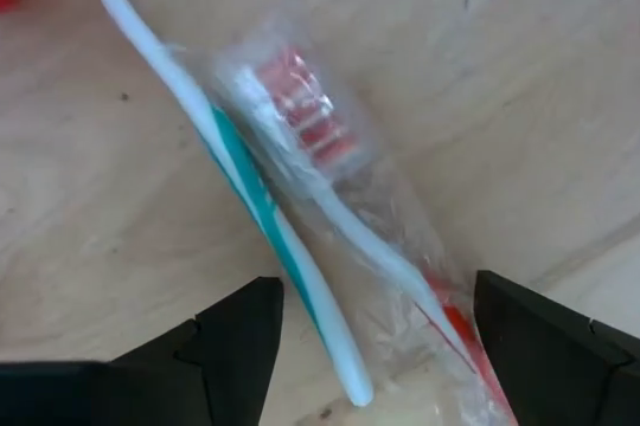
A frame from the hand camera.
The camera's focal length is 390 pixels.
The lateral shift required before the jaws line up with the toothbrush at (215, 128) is 4 cm left.
